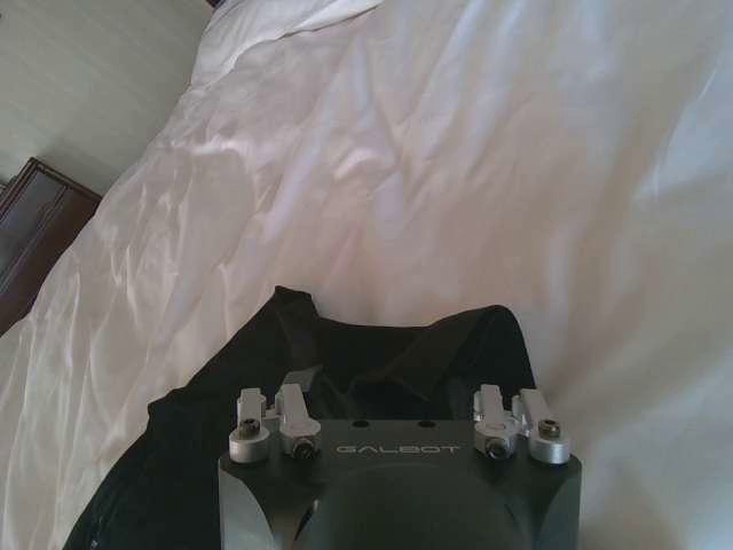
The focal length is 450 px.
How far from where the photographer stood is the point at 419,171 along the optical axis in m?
0.33

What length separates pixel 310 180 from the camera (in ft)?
1.42

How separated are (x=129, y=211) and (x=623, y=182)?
1029mm

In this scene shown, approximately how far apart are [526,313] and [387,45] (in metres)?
0.34

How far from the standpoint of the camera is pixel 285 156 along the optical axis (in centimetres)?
52.3

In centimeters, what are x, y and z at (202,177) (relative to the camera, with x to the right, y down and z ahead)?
(-25.3, -16.1, 71.0)

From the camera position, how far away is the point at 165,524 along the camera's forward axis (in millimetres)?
303

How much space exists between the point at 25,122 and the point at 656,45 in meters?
3.48

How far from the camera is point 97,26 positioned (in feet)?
9.32

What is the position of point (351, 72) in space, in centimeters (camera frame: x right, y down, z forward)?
(-1.1, -21.2, 46.1)

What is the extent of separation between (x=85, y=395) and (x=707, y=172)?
0.64m

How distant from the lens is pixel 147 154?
1.36 m

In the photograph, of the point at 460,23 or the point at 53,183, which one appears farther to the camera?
the point at 53,183

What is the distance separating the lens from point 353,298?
311mm

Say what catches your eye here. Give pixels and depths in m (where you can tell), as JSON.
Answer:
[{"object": "bed", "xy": [458, 172], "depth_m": 0.303}, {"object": "dark wooden dresser", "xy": [36, 222], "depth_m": 2.489}, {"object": "black T-shirt", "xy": [343, 389]}]

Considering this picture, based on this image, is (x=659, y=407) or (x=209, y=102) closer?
(x=659, y=407)

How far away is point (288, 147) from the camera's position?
0.53 metres

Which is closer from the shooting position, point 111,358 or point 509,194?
point 509,194
